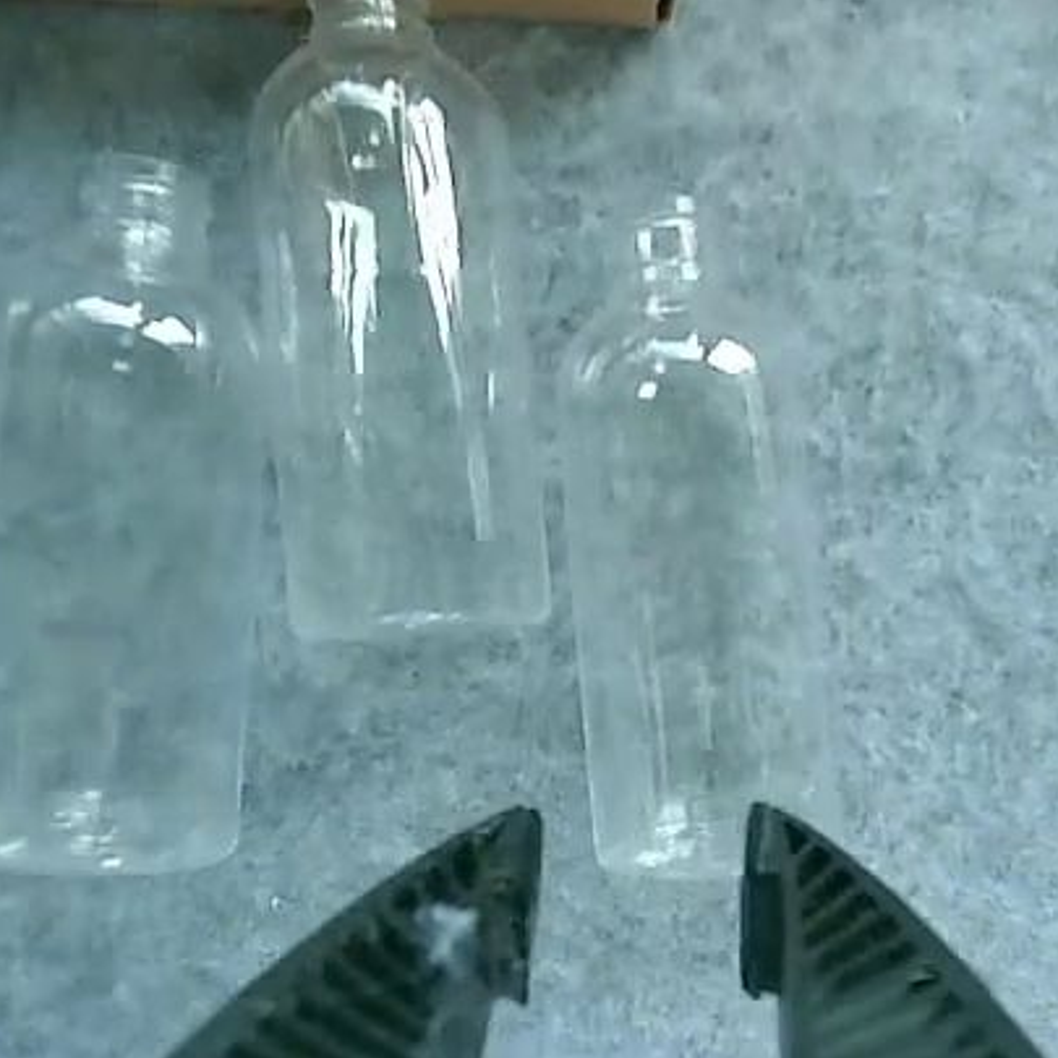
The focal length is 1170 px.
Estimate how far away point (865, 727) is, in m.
0.22
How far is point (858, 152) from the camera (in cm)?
22.4
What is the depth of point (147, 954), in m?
0.21
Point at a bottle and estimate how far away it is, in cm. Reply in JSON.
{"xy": [400, 440], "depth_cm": 21.2}
